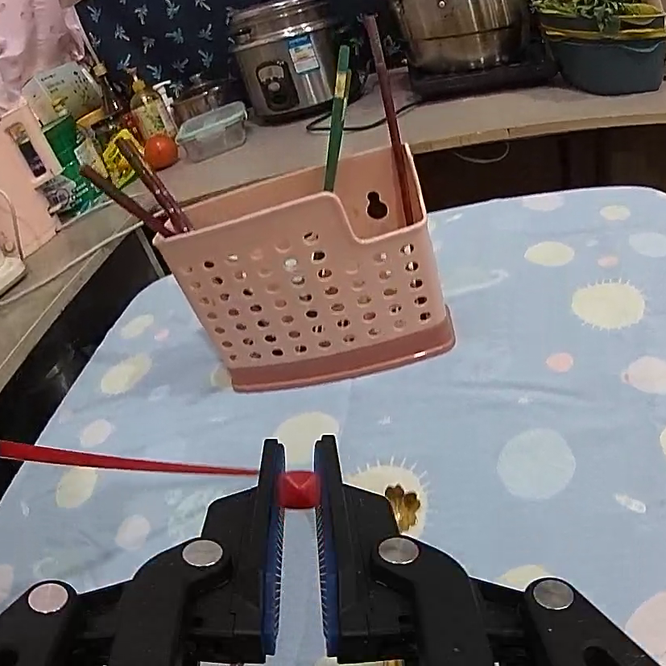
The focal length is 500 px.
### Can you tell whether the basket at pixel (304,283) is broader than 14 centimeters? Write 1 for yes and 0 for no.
1

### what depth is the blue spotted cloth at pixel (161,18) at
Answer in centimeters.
~111.6 centimeters.

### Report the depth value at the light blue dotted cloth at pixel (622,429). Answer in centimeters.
~25.3 centimeters.

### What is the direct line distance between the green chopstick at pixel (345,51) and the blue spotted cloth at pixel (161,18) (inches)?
~44.2 inches.

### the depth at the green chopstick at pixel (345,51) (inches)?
~11.8 inches.

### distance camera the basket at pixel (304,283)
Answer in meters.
~0.338 meters.

